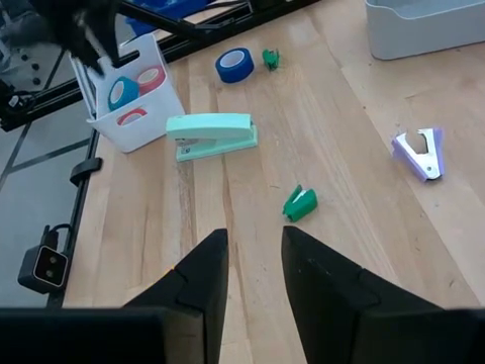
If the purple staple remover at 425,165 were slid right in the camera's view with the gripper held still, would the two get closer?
No.
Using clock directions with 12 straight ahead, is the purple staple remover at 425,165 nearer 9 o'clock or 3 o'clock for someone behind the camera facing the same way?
3 o'clock.
